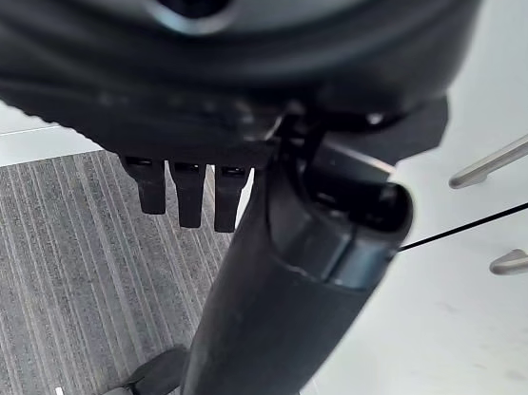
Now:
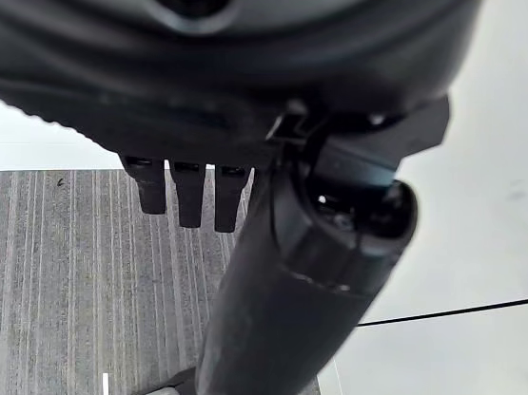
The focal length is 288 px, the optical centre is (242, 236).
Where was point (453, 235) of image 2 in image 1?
hidden
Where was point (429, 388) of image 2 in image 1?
[368, 330]
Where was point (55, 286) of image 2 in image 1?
out of view
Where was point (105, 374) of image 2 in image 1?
[58, 388]
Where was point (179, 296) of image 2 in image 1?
[122, 291]
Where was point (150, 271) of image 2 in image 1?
[84, 271]
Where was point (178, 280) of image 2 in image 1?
[118, 274]
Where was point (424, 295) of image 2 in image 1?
hidden
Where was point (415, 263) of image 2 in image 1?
hidden
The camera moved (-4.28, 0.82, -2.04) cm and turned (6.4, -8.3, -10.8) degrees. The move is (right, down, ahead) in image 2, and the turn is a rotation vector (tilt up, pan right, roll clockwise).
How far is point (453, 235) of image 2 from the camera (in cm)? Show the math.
Same point in image 1: hidden, so can't triangulate
Depth by eye ~ 28.8 cm
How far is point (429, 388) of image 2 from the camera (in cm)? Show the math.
Same point in image 1: (368, 330)
Lens distortion: small
Without the rotation = (368, 330) rotated by (-6.4, 8.3, 10.8) degrees = (403, 406)
Shift in x = 403 - 429 = -26 px
Pixels from centre = 403 - 242 = 161 px
Depth = (focal length * move right - pixels from centre * move ahead) / shift = (288 * (-4.28) - 161 * (-2.04)) / (-26) = (-1232.64 - (-328.44)) / (-26) = -904.2 / (-26) = 34.8 cm
